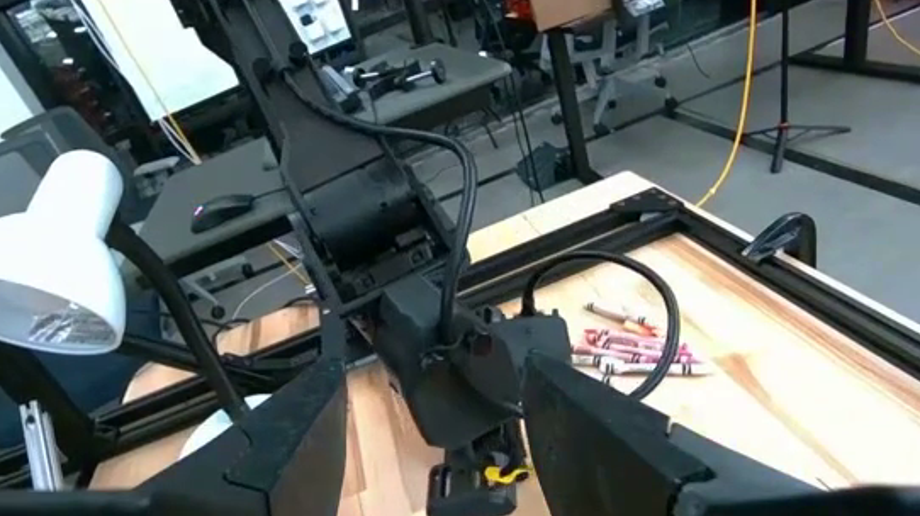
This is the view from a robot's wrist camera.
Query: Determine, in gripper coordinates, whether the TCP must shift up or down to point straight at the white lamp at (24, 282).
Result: down
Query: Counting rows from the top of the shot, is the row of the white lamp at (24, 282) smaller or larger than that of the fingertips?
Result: smaller
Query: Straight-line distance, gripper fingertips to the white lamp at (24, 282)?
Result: 33.1 cm
